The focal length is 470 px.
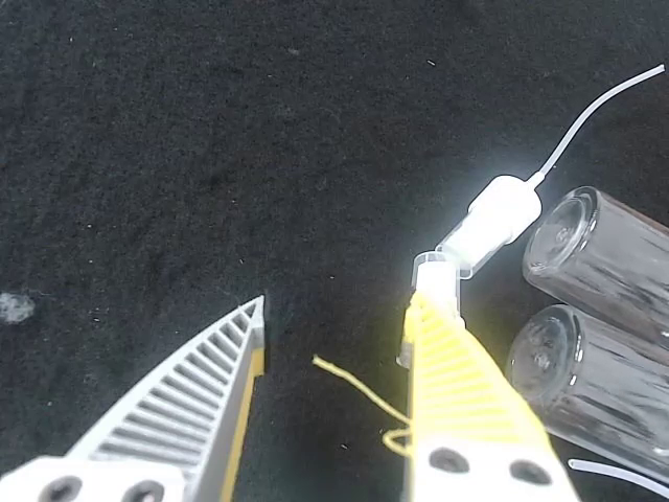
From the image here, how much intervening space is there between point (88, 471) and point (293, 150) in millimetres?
148

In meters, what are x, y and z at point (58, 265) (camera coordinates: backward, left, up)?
(-0.162, 0.089, -0.007)

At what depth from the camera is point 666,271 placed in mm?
161

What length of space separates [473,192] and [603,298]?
0.07 m

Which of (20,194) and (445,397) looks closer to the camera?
(445,397)

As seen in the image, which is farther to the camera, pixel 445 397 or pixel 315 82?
pixel 315 82

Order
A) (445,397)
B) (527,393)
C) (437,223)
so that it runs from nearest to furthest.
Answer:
(445,397)
(527,393)
(437,223)

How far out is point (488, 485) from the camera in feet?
0.24

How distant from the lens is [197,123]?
19.0 cm

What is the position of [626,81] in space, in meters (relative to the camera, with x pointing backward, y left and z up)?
(-0.248, -0.159, 0.085)

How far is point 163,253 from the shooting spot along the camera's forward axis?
170mm

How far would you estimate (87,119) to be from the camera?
18.2cm

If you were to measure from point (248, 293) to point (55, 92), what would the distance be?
10.8 centimetres

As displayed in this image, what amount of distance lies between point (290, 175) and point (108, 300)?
0.08 meters

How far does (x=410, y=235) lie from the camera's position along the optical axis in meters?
0.19

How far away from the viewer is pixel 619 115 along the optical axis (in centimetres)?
23.8

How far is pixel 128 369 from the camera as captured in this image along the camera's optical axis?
0.507 feet

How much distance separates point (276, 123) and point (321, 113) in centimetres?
2.1

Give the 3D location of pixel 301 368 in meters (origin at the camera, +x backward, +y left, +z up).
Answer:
(-0.165, 0.007, -0.043)

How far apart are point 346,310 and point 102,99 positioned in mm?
124

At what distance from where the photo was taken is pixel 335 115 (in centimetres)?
20.5

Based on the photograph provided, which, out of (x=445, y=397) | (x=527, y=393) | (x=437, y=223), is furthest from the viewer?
(x=437, y=223)
